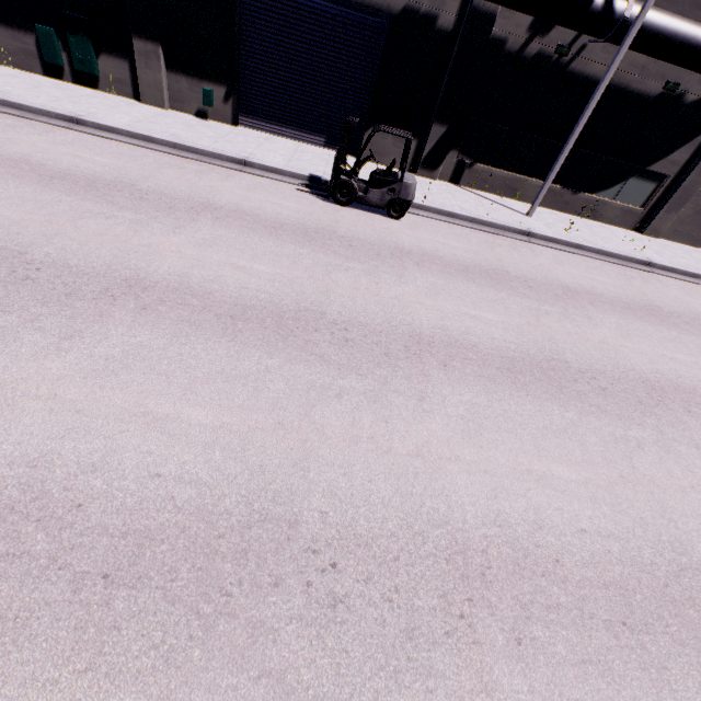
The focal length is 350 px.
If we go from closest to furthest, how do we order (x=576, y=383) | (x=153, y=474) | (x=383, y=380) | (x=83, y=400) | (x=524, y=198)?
(x=153, y=474), (x=83, y=400), (x=383, y=380), (x=576, y=383), (x=524, y=198)

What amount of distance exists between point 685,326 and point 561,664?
10.7 meters

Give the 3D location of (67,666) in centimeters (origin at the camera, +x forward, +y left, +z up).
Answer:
(253, 204, -228)

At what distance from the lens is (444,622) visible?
3.26m

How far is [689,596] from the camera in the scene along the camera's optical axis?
399 cm

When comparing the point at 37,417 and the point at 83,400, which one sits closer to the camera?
the point at 37,417

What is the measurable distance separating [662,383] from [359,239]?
24.6ft

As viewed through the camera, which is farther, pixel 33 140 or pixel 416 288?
pixel 33 140

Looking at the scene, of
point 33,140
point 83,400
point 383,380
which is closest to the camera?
point 83,400

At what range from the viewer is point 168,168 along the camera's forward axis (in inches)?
390

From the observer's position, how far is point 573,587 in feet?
12.4

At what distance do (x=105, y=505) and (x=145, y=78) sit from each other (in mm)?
15751

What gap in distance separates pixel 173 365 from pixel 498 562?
463cm

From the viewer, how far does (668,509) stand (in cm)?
486

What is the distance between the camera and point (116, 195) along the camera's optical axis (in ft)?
26.2

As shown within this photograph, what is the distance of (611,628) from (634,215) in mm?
18391

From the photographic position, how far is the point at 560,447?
5.28 m

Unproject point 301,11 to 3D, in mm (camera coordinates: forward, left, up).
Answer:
(11961, 1663, 11568)

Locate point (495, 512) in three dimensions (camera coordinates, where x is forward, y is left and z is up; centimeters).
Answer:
(423, -175, -195)

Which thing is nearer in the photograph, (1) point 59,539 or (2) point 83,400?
(1) point 59,539

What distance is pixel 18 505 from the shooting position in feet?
10.4

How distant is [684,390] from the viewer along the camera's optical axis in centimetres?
732

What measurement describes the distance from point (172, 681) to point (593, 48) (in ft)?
62.0
